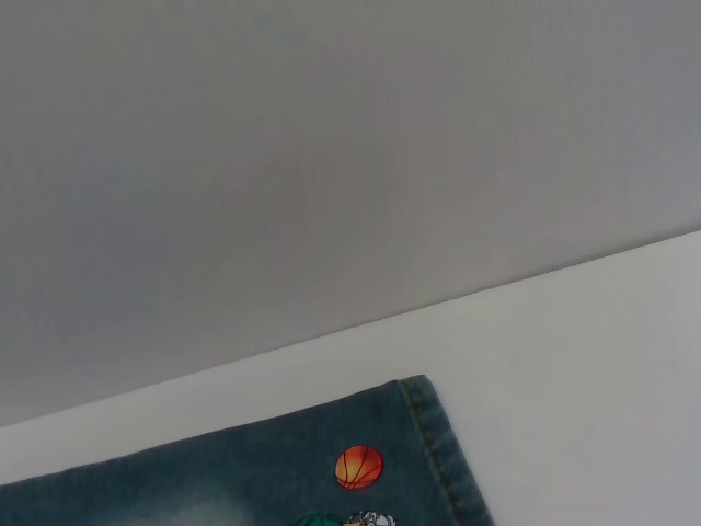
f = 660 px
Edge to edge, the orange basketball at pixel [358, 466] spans 28mm.
